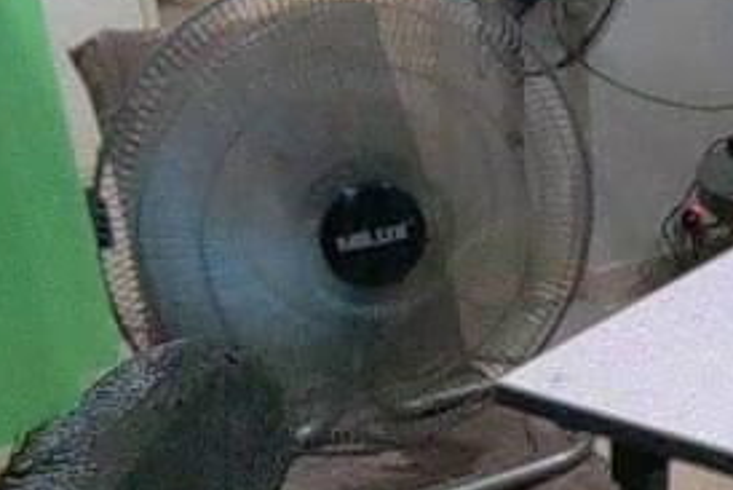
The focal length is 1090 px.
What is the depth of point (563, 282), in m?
1.039
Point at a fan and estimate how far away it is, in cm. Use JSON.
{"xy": [343, 180], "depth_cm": 90.8}
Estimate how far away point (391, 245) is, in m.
0.922
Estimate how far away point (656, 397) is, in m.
0.615
